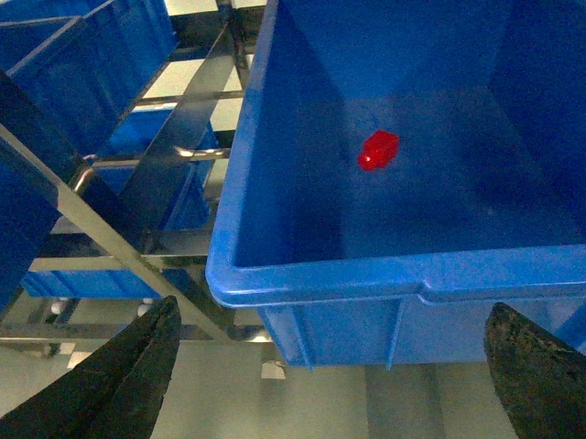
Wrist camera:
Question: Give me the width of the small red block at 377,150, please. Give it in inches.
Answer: approximately 1.8 inches

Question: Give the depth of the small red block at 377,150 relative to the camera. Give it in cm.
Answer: approximately 49.3 centimeters

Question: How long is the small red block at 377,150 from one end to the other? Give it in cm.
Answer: approximately 6.7 centimeters

